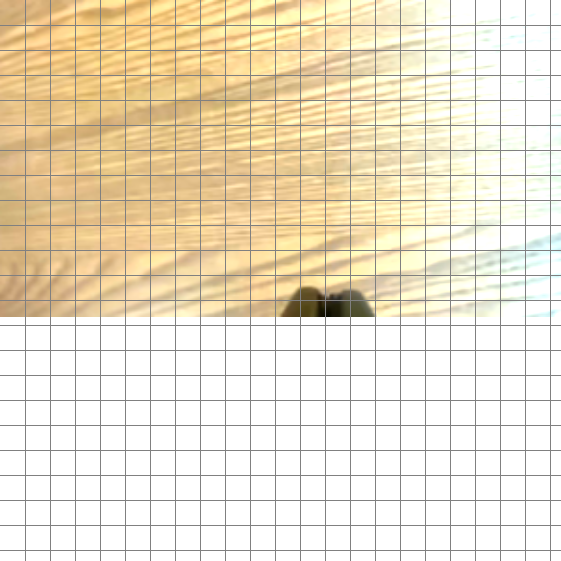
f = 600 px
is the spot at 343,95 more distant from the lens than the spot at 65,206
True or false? false
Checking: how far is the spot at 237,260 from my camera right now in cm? about 36.3 cm
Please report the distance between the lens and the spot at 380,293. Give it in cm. about 31.8 cm
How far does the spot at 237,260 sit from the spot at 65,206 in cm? about 14.5 cm
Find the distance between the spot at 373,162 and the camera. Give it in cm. about 29.9 cm
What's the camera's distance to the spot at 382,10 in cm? about 27.3 cm
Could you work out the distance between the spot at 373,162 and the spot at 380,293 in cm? about 7.1 cm
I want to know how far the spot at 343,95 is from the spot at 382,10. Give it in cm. about 4.7 cm
